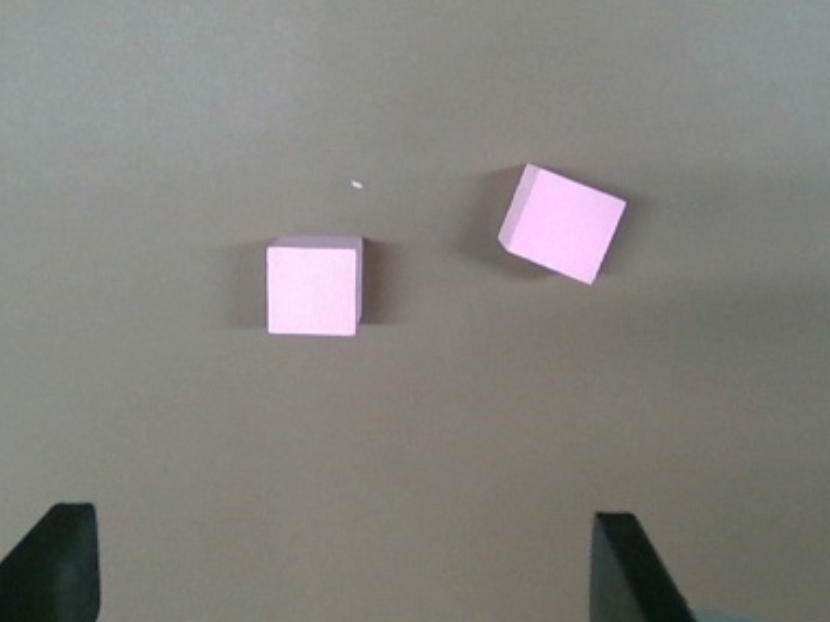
The remaining forward travel before the fingers are even with the light pink block at pixel [562, 222] is 40cm.
For the jaws to point directly at the light pink block at pixel [562, 222], the camera frame direction is up.
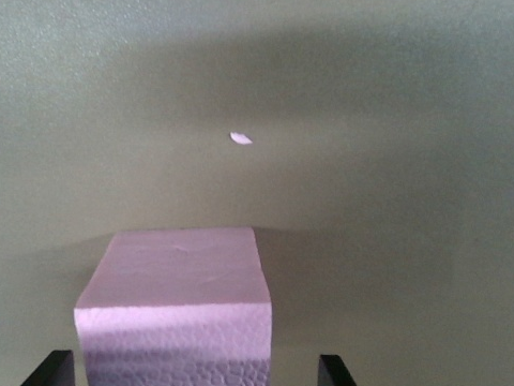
For the jaws to point directly at the purple block, the camera frame direction is up.
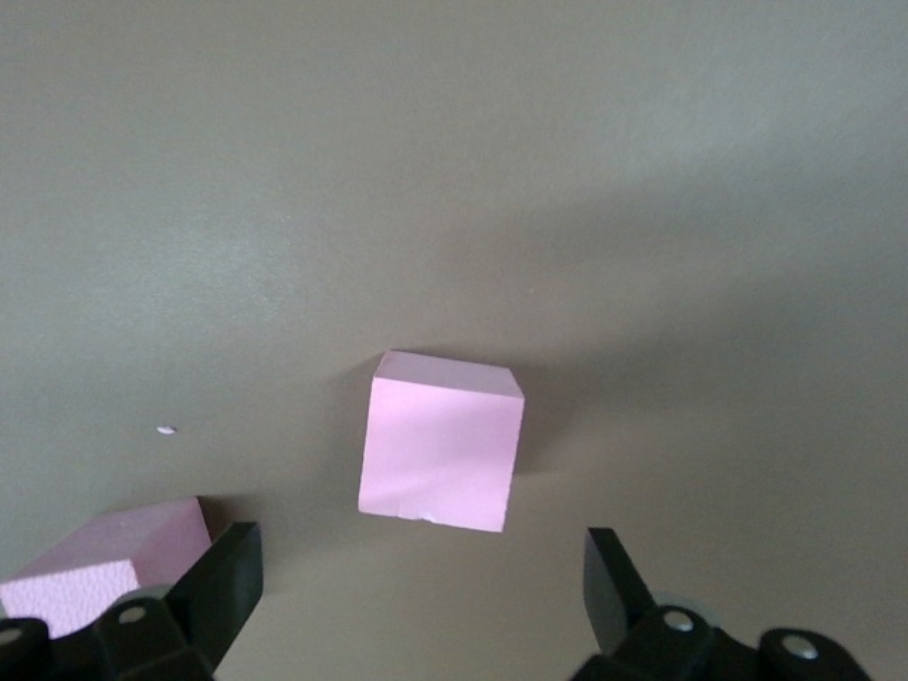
For the jaws to point directly at the pink block at pixel [443, 432], the camera frame direction is up.
